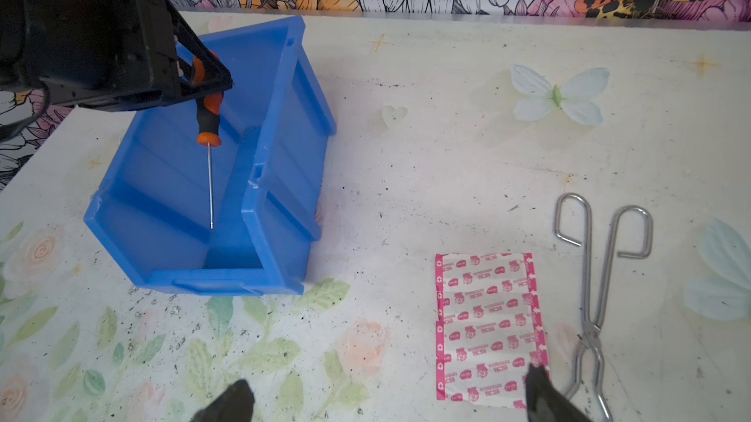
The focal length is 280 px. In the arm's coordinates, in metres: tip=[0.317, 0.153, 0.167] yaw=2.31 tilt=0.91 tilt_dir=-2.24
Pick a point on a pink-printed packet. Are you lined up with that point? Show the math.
Pink-printed packet: pixel (490, 334)
Where the gripper would land if lowered straight down: (425, 377)
Offset right in the image ~ 0.056 m
Offset up in the image ~ 0.030 m
Image right, in the arm's axes = (cos(yaw), sin(yaw)) = (cos(2.31), sin(2.31)) = (-0.674, 0.739)
Image up, in the arm's axes = (-sin(yaw), cos(yaw)) = (-0.739, -0.674)
Move = offset right * image right + offset up * image up = 0.056 * (-0.674, 0.739) + 0.030 * (-0.739, -0.674) = (-0.060, 0.021) m
Target = tip + move = (0.317, 0.153) + (-0.060, 0.021) = (0.257, 0.174) m
Distance to move = sqrt((-0.060)**2 + 0.021**2) = 0.064 m
Lined up (within 0.02 m)? 0.064 >= 0.02, so no
